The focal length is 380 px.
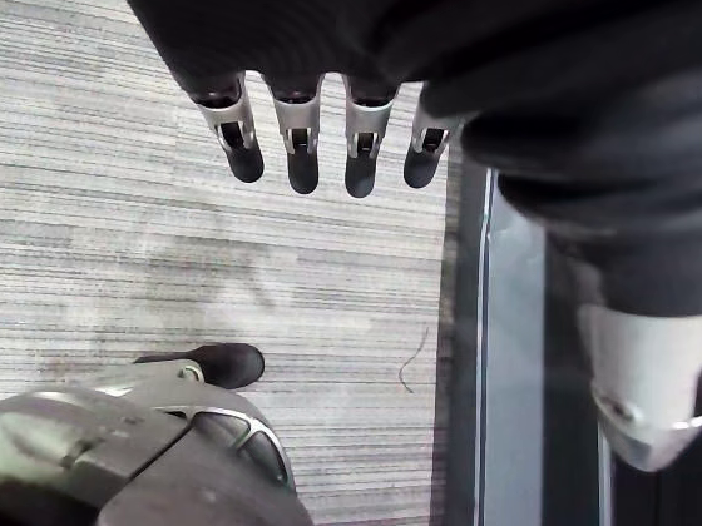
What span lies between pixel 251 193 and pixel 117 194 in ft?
0.622

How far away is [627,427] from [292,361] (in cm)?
54.3

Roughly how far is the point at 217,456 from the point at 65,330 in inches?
19.20

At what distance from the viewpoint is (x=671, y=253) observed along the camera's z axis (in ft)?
0.220

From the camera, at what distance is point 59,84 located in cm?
55.5

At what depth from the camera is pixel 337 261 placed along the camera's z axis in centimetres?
63.7

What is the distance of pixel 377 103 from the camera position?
12.9 centimetres

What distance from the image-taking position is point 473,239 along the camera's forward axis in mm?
594

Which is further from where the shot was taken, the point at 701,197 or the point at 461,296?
the point at 461,296

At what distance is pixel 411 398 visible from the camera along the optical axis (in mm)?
650

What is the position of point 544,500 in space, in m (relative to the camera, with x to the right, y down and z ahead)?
(0.276, 0.338, 0.533)

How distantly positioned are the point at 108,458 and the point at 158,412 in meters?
0.048

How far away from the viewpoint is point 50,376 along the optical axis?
514 millimetres

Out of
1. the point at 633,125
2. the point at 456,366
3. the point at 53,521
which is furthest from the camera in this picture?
the point at 456,366

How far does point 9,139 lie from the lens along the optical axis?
0.528 m

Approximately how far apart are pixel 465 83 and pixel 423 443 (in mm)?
681

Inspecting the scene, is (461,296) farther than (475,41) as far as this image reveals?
Yes

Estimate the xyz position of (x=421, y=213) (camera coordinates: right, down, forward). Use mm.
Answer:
(128, -89, 688)

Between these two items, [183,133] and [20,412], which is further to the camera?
[183,133]

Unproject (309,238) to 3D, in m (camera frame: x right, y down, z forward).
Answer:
(-0.069, -0.041, 0.628)

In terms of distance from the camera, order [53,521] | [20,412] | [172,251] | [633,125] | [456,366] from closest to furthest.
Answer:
[633,125], [53,521], [20,412], [172,251], [456,366]

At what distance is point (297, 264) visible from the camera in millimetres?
618

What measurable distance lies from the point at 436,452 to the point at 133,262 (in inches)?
22.75
